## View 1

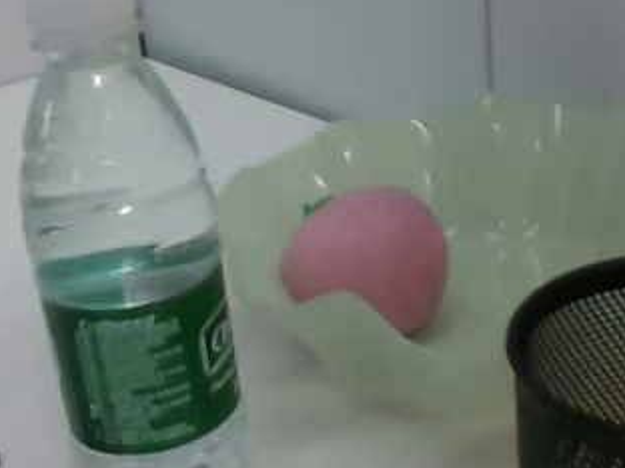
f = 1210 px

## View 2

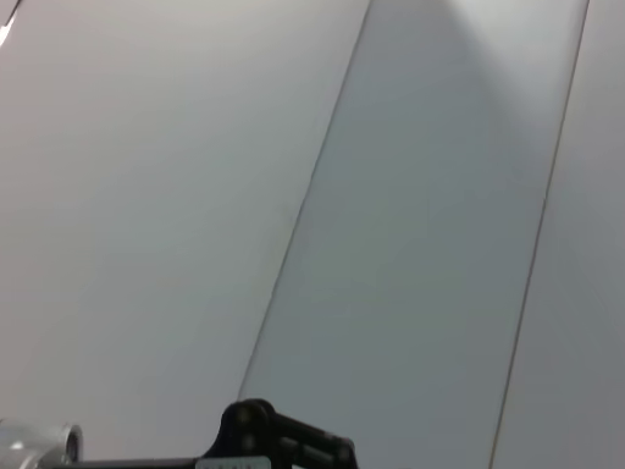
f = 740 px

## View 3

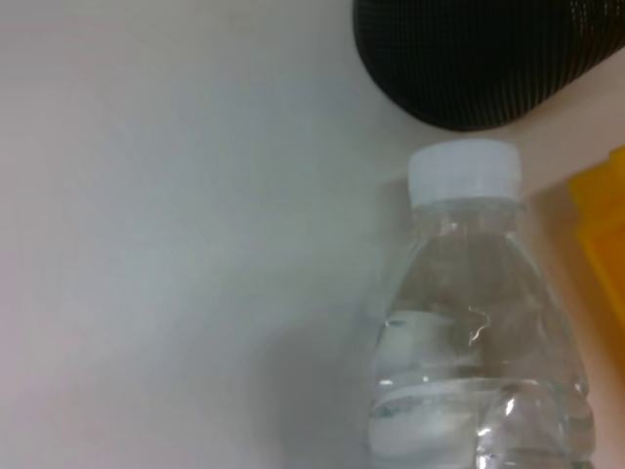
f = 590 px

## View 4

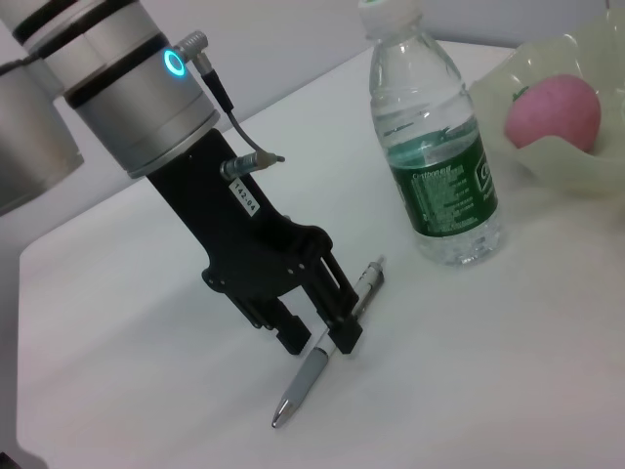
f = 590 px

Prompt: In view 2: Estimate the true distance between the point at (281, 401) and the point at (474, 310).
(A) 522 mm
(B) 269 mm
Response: (B)

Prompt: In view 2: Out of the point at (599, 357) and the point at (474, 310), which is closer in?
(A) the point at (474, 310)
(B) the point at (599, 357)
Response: (B)

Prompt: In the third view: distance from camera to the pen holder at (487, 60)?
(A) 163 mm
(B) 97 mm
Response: (A)

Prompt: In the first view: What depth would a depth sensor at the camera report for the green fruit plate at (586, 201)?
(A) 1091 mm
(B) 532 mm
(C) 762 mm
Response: (B)

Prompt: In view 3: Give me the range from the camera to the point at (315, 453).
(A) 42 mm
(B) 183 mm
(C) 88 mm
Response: (B)

